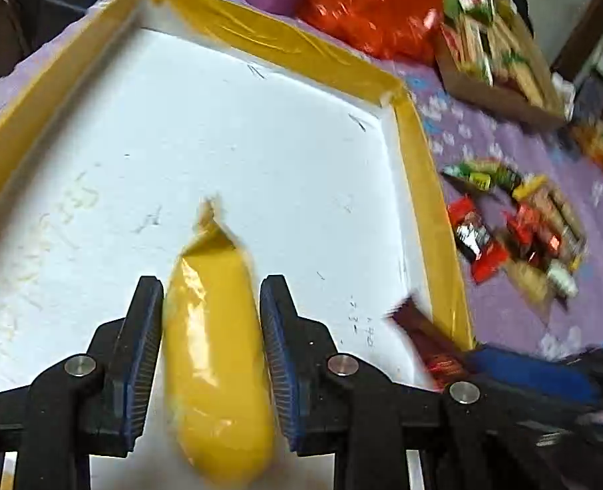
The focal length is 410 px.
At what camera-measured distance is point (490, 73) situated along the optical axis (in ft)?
1.41

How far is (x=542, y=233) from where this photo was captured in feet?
0.94

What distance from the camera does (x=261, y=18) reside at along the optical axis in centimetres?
26.8

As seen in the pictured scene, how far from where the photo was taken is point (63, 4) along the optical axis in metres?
0.80

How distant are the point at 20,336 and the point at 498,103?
493 millimetres

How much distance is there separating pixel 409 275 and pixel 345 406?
169 millimetres

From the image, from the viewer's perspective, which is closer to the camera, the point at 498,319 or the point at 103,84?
the point at 103,84

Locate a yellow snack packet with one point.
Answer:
(218, 355)

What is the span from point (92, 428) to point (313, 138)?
0.784 feet

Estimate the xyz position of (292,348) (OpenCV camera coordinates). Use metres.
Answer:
(-0.001, 0.024, 0.092)

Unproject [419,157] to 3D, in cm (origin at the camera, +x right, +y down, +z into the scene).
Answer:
(8.1, -5.6, 26.6)

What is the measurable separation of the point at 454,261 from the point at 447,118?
0.782 ft

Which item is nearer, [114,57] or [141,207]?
[141,207]

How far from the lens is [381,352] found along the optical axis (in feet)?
0.66

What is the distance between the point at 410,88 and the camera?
393 mm

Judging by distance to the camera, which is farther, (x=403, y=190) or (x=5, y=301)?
(x=403, y=190)

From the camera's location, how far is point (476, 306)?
0.26 m

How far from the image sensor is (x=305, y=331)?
0.10 meters
